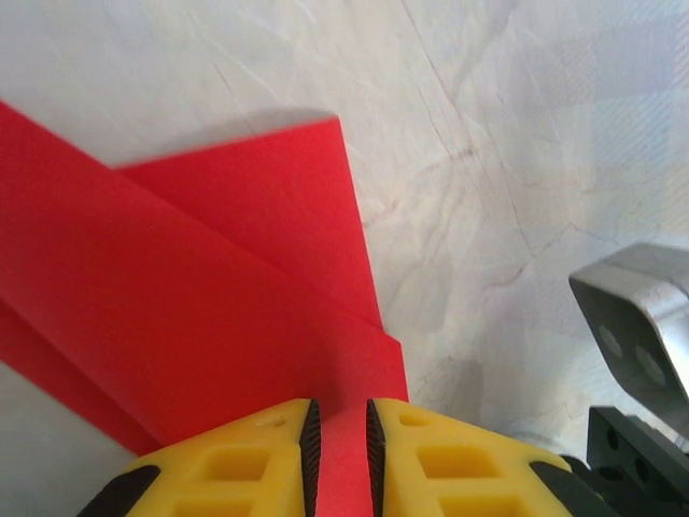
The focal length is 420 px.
- Estimate depth: the paper near <205, 302>.
- 0.074 meters
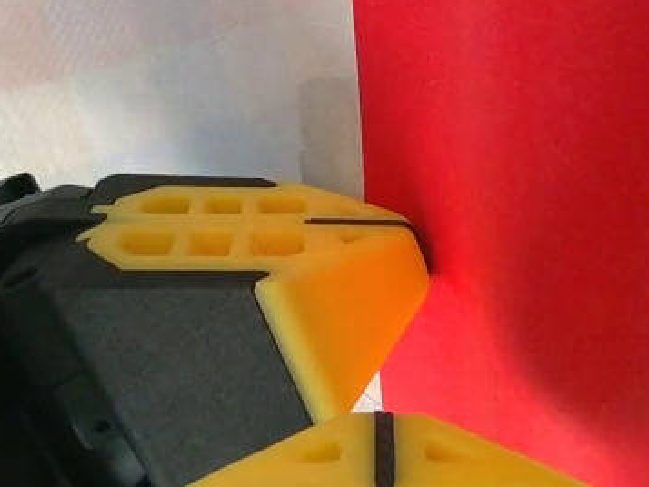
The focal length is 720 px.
- Estimate depth: pixel <29, 322>.
- 0.126 meters
